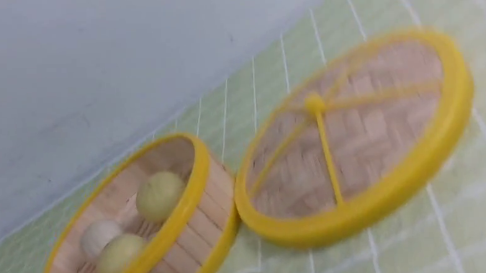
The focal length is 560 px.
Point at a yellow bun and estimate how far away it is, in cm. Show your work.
Position in the image: (160, 191)
Opposite edges: (145, 218), (171, 172)
Size in pixels = √((171 − 145)² + (218 − 172)²) = 53 px
True size ≈ 5.7 cm
Depth = focal length × true size / size in pixels = 560 × 5.7 / 53 = 60.2 cm
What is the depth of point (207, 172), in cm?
52.1
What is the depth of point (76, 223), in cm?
63.6
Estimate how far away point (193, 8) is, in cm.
76.5
